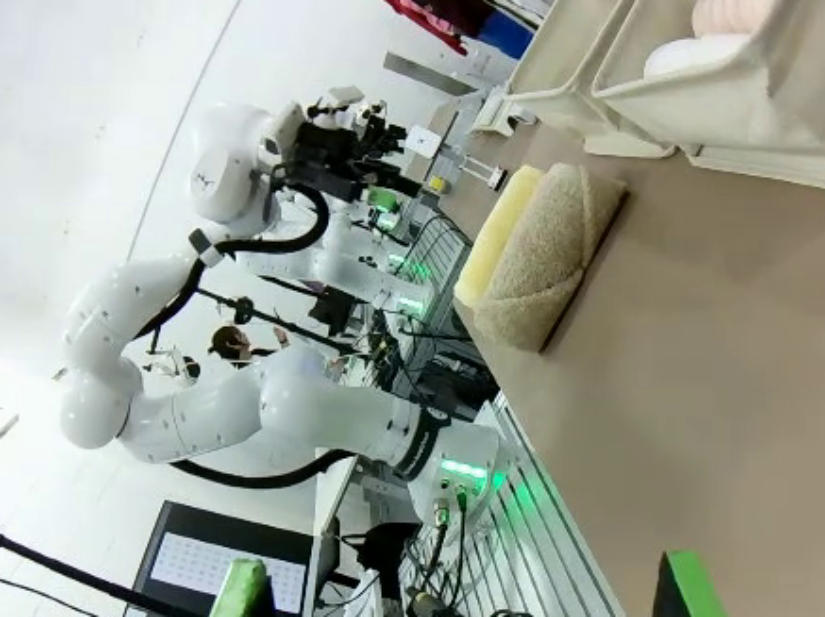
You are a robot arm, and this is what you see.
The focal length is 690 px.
The longest measurement of the beige terry-cloth towel near (567, 217) is around 20 cm.
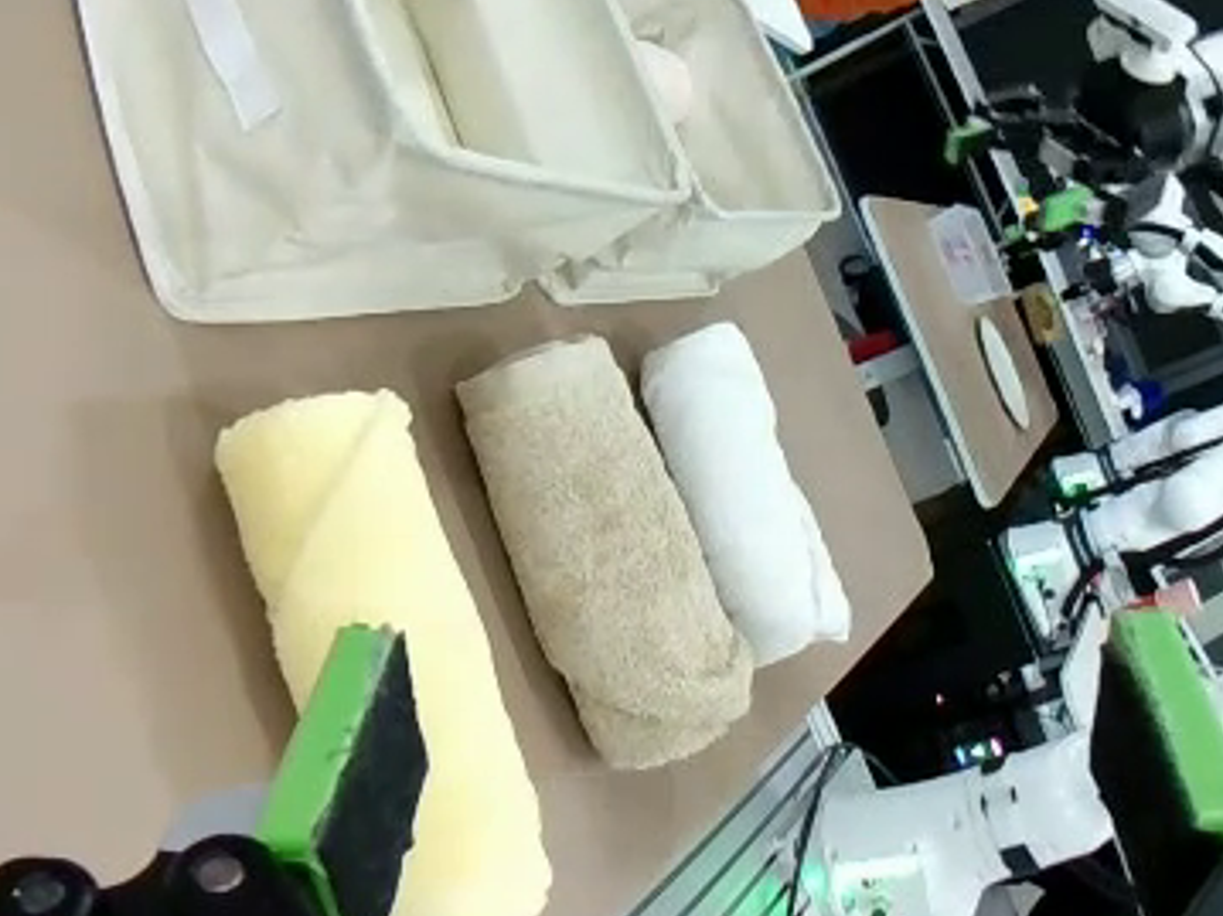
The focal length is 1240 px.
The longest measurement of the beige towel near (635, 628) is around 21 cm.
